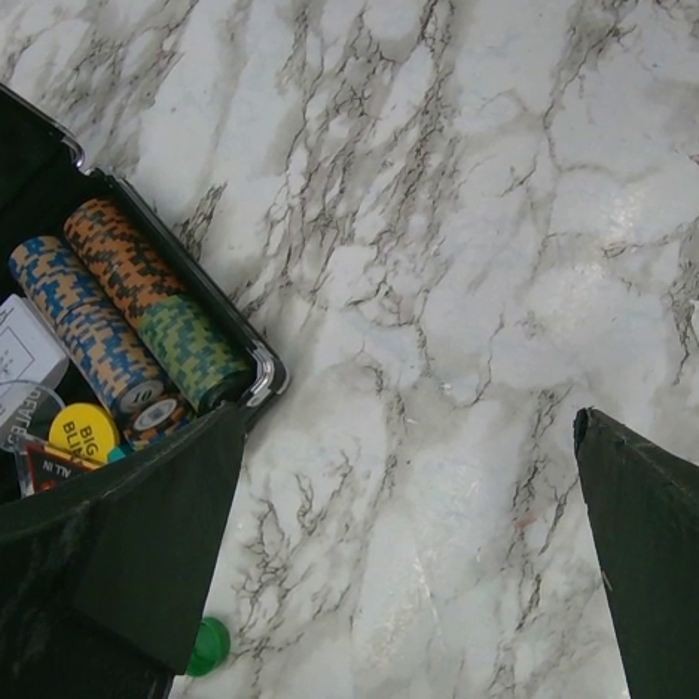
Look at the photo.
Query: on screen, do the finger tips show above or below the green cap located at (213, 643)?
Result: above
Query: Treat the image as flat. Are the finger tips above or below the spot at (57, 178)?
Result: below
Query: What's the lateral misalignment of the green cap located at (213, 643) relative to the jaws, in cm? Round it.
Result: 12 to the left
